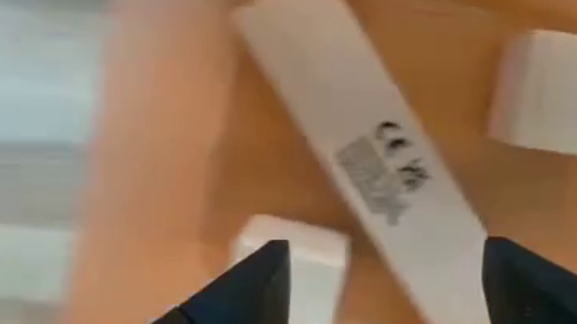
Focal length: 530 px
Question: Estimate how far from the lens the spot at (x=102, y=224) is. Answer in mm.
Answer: ~121 mm.

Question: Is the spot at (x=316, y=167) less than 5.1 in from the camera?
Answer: No.

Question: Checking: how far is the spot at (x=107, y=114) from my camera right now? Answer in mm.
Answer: ~113 mm.

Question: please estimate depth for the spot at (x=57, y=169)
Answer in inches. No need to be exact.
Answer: ~7 in.

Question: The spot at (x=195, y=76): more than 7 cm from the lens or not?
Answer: Yes.

